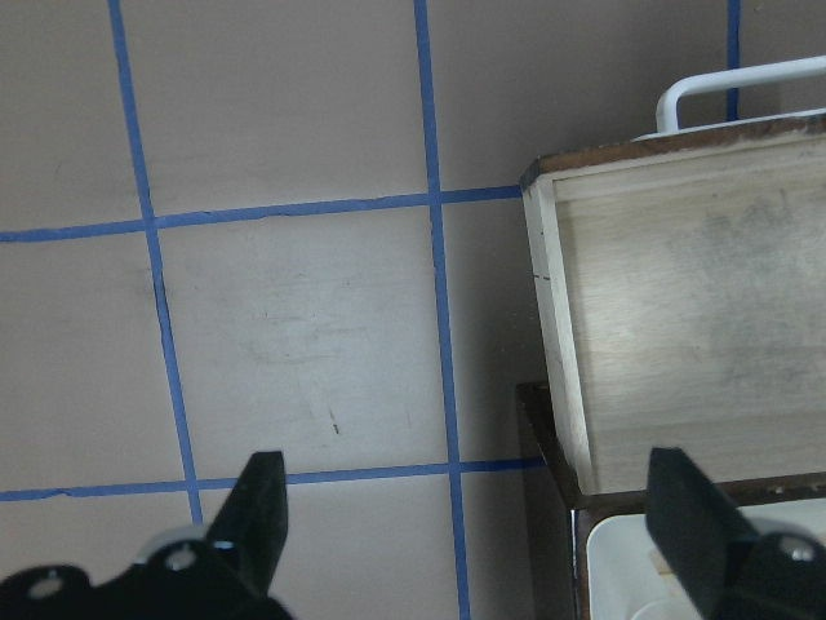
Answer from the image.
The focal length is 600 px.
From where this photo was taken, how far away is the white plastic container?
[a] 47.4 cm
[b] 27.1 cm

[b]

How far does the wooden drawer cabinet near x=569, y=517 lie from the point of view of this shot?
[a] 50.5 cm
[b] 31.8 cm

[b]

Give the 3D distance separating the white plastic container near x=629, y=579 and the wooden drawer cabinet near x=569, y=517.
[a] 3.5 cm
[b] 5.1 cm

[b]

